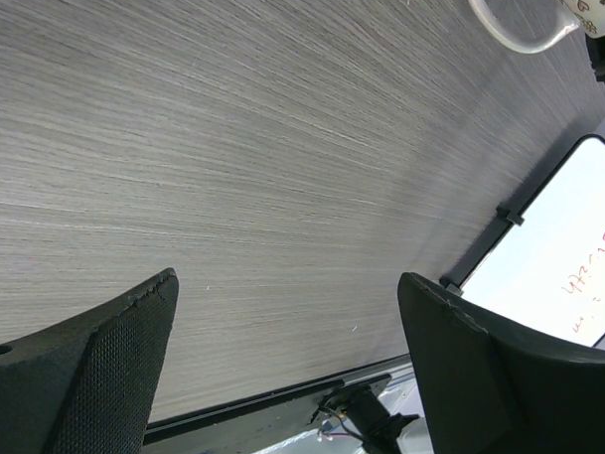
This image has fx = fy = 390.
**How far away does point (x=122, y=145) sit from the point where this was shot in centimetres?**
21.7

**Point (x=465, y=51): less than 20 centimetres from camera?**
nope

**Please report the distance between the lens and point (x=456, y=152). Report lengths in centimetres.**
43.7

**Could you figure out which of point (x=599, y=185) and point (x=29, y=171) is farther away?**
point (x=599, y=185)

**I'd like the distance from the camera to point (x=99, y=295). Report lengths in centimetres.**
26.4

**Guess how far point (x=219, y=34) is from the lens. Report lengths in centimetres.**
21.3

